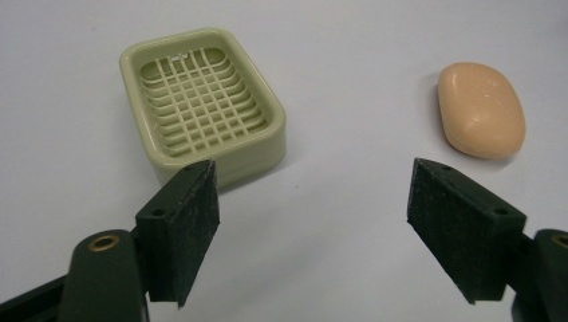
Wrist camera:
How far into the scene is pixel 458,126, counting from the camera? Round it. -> 20 cm
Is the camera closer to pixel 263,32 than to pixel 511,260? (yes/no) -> no
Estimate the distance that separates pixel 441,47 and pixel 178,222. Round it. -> 30 cm
